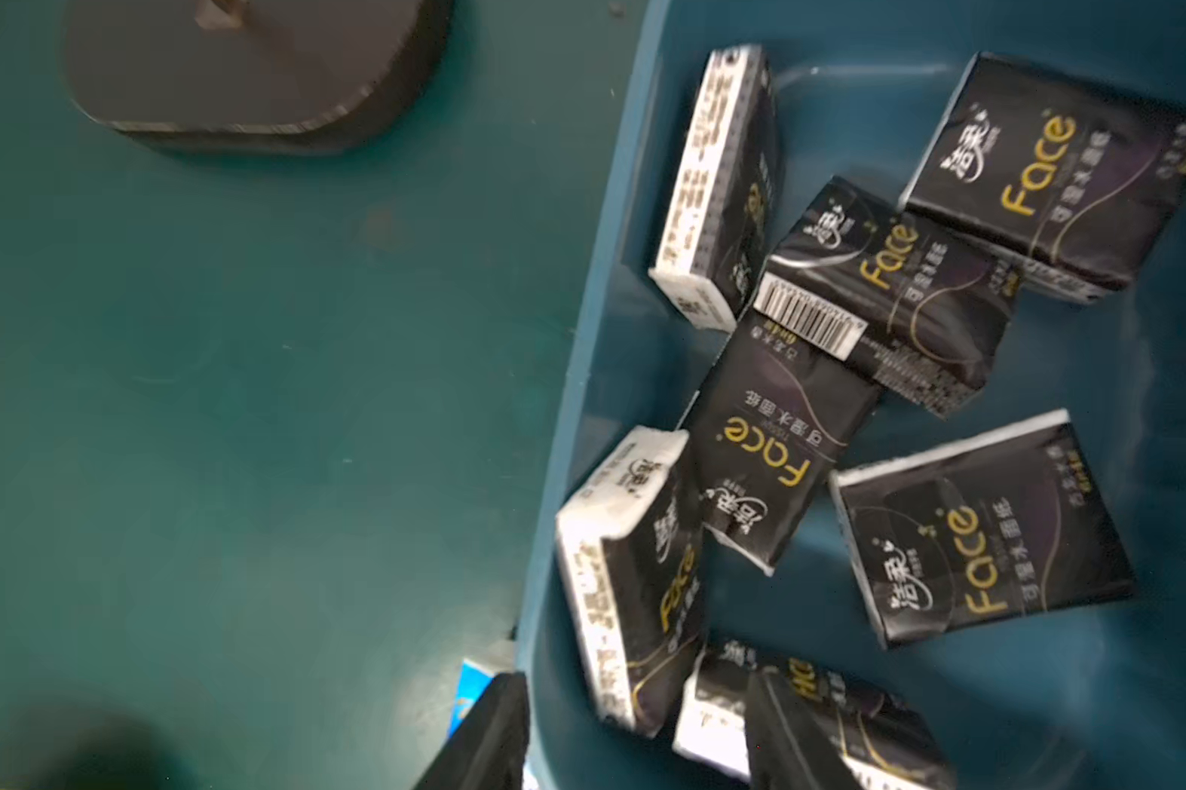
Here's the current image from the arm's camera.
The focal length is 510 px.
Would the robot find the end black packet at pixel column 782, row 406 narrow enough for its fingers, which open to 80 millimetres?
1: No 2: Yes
2: Yes
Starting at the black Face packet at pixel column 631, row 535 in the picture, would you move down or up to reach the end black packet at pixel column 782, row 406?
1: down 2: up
2: up
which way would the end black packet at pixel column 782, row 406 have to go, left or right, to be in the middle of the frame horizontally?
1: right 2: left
2: left
